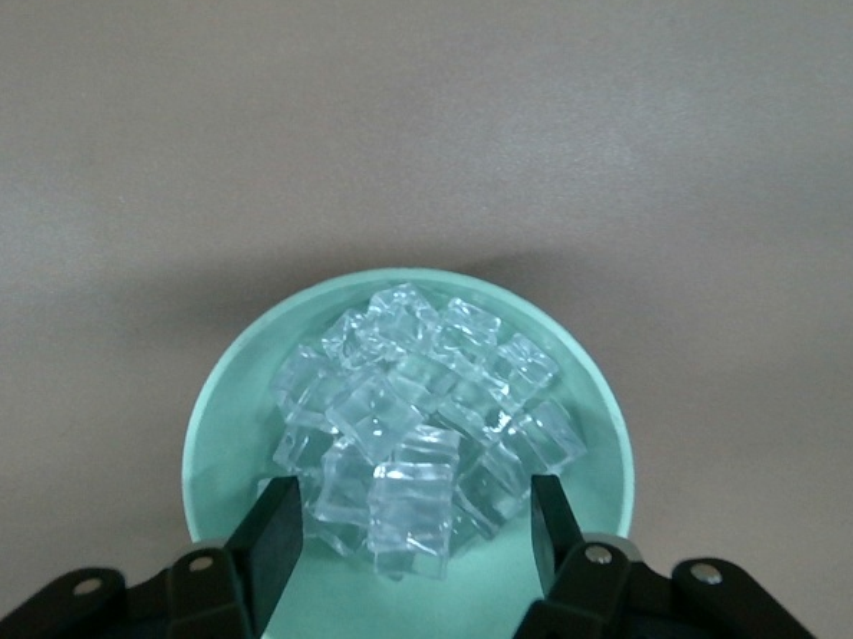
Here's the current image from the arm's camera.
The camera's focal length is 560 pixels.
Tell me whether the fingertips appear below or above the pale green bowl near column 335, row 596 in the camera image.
above
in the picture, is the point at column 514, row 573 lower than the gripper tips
yes
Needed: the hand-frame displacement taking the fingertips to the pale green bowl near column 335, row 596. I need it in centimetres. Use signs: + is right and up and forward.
(-2.9, -4.7, 2.2)
